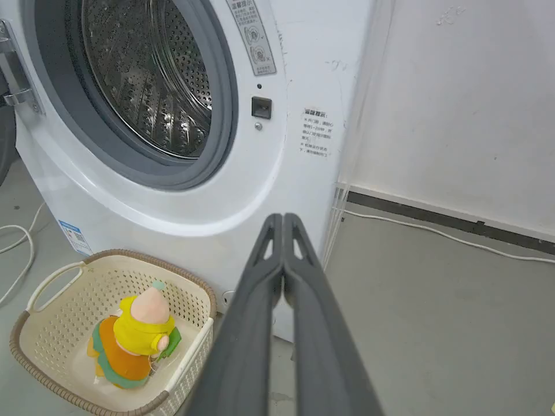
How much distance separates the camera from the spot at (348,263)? The camera is 757 mm from the spot at (348,263).
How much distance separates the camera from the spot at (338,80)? The camera is 246 mm from the spot at (338,80).
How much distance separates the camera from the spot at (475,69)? The camera is 625 mm from the spot at (475,69).
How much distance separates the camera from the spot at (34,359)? The camera is 428 mm from the spot at (34,359).
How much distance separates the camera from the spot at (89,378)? The camera is 513 mm from the spot at (89,378).
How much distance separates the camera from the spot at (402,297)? The camera is 681 mm from the spot at (402,297).
